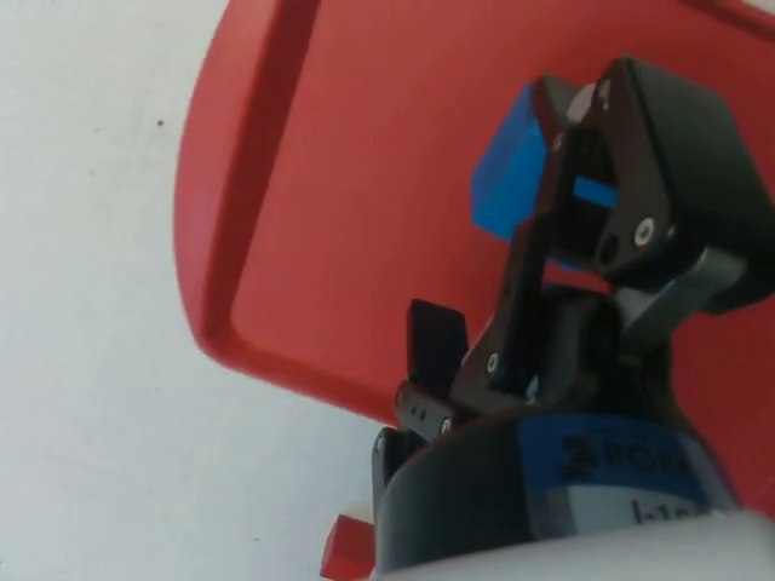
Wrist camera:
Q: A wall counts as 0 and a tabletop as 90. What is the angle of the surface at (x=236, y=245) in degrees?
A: 45
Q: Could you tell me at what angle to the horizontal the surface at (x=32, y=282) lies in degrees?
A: 0
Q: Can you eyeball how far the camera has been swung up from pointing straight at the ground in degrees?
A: 34
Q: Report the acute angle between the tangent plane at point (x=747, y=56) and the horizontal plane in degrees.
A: 0
